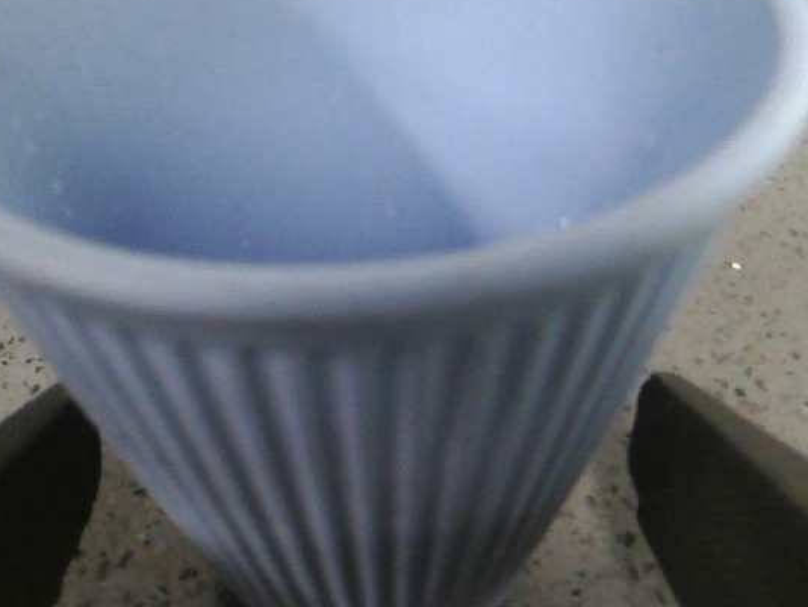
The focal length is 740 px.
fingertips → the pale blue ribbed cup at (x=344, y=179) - 42 mm.
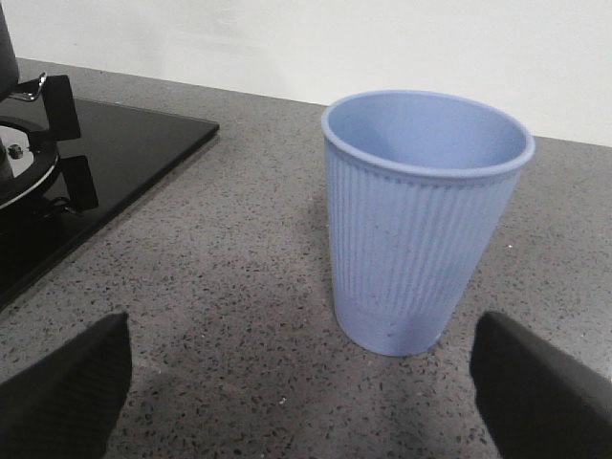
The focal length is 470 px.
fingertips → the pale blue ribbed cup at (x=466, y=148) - 132 mm.
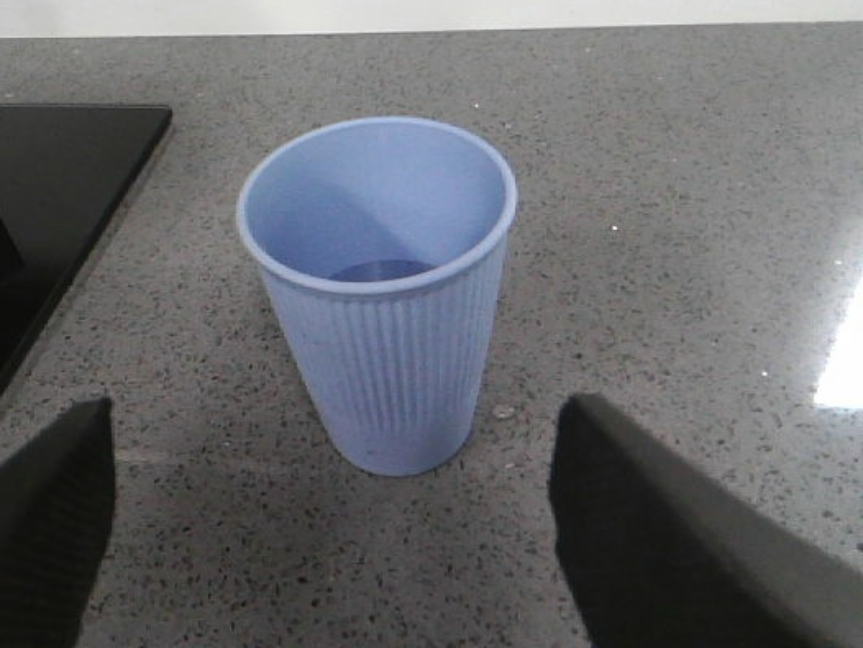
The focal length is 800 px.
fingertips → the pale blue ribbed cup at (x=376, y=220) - 172 mm.
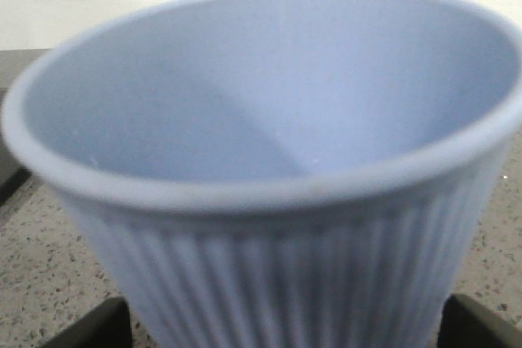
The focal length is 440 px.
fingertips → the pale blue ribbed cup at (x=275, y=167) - 45 mm.
